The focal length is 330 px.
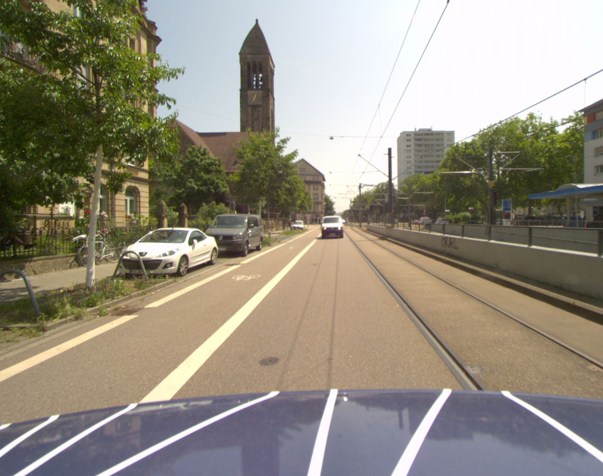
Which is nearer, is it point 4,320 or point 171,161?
point 4,320

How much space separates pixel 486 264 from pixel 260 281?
6437 mm

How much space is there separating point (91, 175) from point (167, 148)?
1.96 m

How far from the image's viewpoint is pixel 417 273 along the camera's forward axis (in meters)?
9.91

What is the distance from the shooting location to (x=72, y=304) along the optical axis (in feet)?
23.0

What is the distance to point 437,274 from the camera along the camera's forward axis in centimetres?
966

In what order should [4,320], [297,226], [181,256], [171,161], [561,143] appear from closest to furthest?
[4,320]
[171,161]
[181,256]
[297,226]
[561,143]

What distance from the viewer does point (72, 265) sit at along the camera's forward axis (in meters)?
11.8

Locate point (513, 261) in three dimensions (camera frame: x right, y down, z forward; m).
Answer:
(5.06, 0.56, 7.52)

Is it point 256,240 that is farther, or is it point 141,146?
point 256,240

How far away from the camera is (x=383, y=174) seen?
25607mm

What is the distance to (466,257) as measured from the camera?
10340mm

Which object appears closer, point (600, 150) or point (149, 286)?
point (149, 286)

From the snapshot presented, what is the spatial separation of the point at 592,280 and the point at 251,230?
42.3 feet

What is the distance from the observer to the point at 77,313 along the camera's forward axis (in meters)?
6.30

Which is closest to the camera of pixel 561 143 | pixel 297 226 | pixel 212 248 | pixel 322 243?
pixel 212 248

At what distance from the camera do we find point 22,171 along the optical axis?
27.7 ft

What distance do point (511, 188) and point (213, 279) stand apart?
217 feet

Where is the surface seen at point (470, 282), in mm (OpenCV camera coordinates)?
(4377, 1147, 8252)

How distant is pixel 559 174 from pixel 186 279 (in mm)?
68722

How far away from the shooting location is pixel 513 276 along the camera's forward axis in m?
7.50

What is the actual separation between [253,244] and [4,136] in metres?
10.4

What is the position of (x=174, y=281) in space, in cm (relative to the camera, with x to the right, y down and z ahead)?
(-350, 122, 991)
